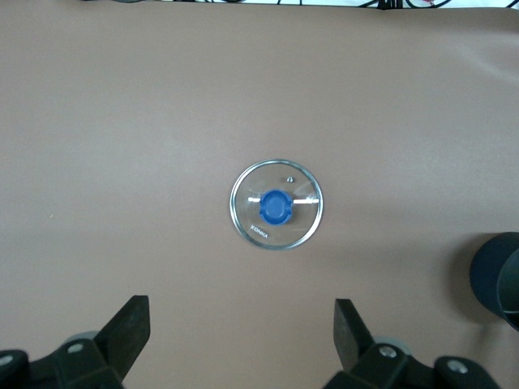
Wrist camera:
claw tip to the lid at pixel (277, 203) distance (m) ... 0.379
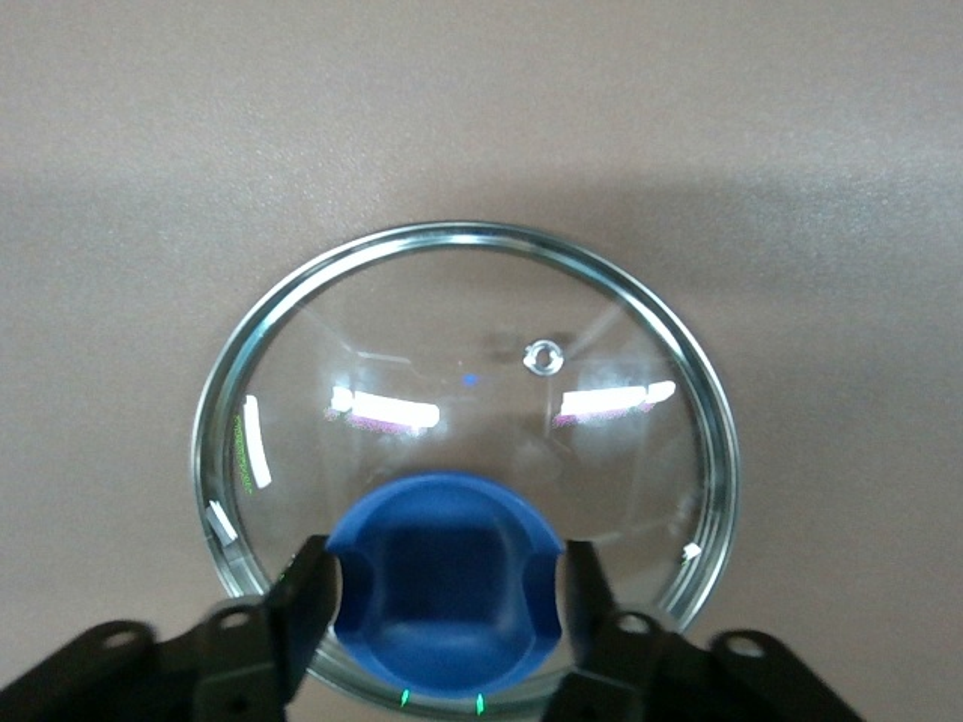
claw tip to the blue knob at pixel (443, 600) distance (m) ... 0.023
